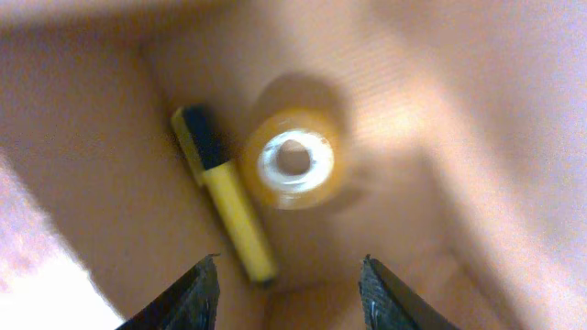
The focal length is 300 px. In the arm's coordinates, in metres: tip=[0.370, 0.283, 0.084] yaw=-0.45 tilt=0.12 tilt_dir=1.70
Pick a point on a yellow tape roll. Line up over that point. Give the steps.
Yellow tape roll: at (290, 192)
Where the gripper would land: (300, 180)
Gap right in the picture ≈ -0.006 m
Gap up in the picture ≈ -0.006 m
Picture right, in the arm's axes = (cos(yaw), sin(yaw)) = (cos(-0.45), sin(-0.45)) = (0.900, -0.435)
Picture up, in the arm's axes = (-sin(yaw), cos(yaw)) = (0.435, 0.900)
Move = gap right * picture right + gap up * picture up = -0.006 * (0.900, -0.435) + (-0.006) * (0.435, 0.900) = (-0.008, -0.003) m
New position = tip + move = (0.370, 0.283) + (-0.008, -0.003) = (0.362, 0.280) m
Distance to move = sqrt((-0.008)^2 + (-0.003)^2) = 0.009 m
Lined up before the move (within 0.02 m)? 0.009 < 0.02, so yes
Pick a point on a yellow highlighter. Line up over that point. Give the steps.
Yellow highlighter: at (213, 168)
Where the gripper would land: (300, 180)
Gap right in the picture ≈ -0.049 m
Gap up in the picture ≈ 0.007 m
Picture right, in the arm's axes = (cos(yaw), sin(yaw)) = (cos(-0.45), sin(-0.45)) = (0.900, -0.435)
Picture up, in the arm's axes = (-sin(yaw), cos(yaw)) = (0.435, 0.900)
Move = gap right * picture right + gap up * picture up = -0.049 * (0.900, -0.435) + 0.007 * (0.435, 0.900) = (-0.041, 0.028) m
New position = tip + move = (0.370, 0.283) + (-0.041, 0.028) = (0.329, 0.311) m
Distance to move = sqrt((-0.041)^2 + 0.028^2) = 0.050 m
Lined up before the move (within 0.02 m)? 0.050 >= 0.02, so no
